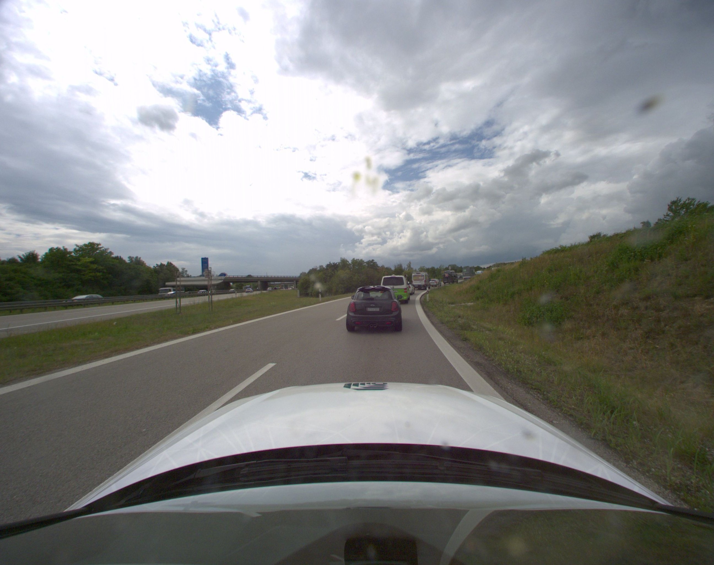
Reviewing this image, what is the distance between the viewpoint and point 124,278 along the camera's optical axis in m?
59.6

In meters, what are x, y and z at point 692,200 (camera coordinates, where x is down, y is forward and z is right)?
(-11.41, 38.45, 47.54)

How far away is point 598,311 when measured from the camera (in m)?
7.78

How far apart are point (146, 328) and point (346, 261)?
5249 centimetres

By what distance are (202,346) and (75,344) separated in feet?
13.8

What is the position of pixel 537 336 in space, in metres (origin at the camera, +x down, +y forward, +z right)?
(1.56, 7.64, 5.01)

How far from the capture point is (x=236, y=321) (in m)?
10.7

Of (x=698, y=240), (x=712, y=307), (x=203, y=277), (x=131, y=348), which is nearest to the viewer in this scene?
(x=712, y=307)

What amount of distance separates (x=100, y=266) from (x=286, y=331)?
70.0 metres

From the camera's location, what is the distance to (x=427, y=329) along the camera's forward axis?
839cm

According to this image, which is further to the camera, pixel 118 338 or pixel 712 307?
pixel 118 338

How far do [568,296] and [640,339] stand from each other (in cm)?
428

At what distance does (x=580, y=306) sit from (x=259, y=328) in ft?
34.8

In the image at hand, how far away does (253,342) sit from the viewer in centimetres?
702

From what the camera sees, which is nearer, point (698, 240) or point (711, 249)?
point (711, 249)

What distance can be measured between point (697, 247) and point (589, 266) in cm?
351

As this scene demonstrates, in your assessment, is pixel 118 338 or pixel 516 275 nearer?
pixel 118 338

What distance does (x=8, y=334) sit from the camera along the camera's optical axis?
9.81m

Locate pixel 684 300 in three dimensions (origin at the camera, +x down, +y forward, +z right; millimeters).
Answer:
(442, 6127, 7400)

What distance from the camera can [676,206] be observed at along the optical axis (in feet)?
129

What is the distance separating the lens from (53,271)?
49.1m

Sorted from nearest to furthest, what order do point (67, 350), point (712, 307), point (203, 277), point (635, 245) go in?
point (712, 307) < point (67, 350) < point (635, 245) < point (203, 277)

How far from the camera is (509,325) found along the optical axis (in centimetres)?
1072
